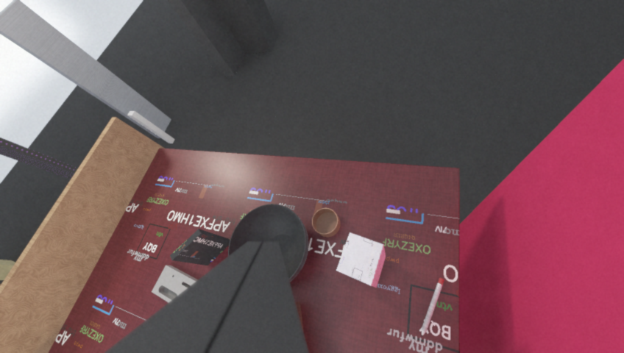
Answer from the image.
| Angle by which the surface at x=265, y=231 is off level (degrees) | 40 |
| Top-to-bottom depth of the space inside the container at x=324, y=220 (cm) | 3 |
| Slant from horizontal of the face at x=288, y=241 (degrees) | 1 |
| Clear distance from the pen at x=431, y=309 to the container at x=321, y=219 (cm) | 22 |
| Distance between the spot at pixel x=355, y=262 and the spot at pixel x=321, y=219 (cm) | 20 |
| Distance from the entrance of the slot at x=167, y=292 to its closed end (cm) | 2 |
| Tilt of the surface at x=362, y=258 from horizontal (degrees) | 0 |
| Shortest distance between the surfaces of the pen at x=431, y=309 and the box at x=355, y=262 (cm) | 10 |
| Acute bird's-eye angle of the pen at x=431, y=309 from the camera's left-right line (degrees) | 60 |
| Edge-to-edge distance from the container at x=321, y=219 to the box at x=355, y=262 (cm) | 6 |
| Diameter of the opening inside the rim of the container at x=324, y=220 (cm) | 6 |
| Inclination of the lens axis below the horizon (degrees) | 59 |
